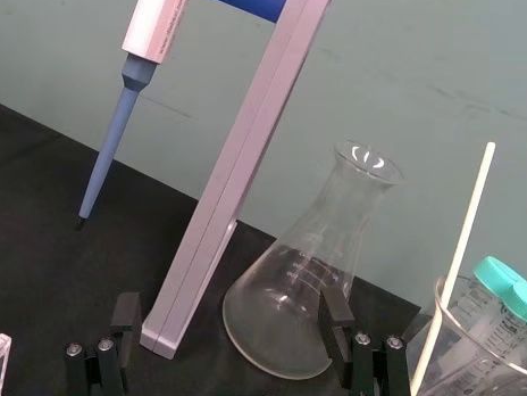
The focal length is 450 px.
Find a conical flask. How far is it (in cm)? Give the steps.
Position in the image: (273, 302)
Edge pixels: (262, 368), (351, 141)
Apparent size = sqrt((351 - 262)^2 + (368 - 141)^2) = 244 px
Real size ≈ 15.5 cm
Depth = focal length * real size / apparent size = 450 * 15.5 / 244 = 28.6 cm
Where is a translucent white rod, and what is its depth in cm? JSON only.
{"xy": [477, 192], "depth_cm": 28.8}
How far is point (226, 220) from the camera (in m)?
0.256
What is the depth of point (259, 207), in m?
0.714
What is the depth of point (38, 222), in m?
0.346
